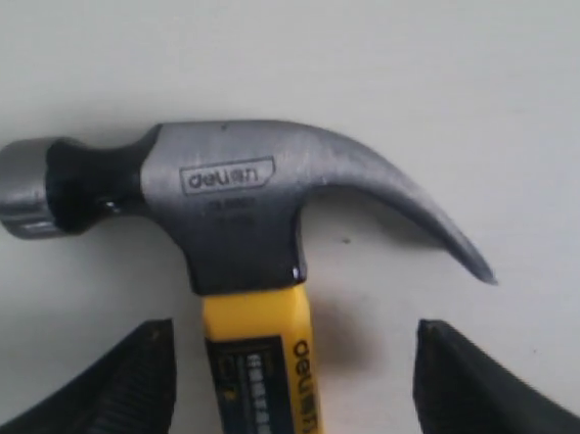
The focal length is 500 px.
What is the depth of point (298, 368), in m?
0.106
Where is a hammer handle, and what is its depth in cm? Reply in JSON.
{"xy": [258, 332], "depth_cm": 10.3}
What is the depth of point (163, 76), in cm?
11.9
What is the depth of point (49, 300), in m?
0.126
